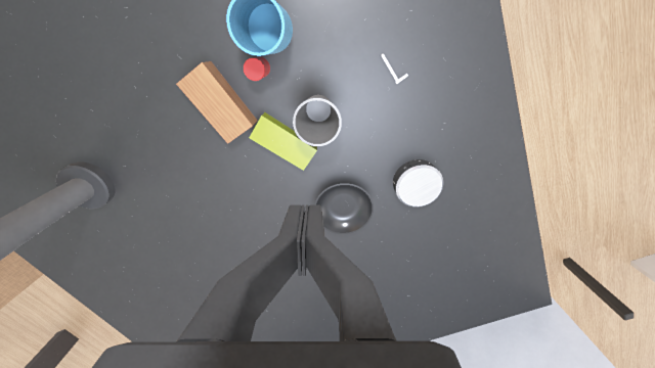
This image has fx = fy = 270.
The distance from the camera to the bowl at [345, 208] is 21 inches.
The distance separating the cylinder at [256, 69] and the mug at [259, 26] is roughly 3 inches.
The cylinder at [256, 69] lies at roughly 15 inches from the camera.
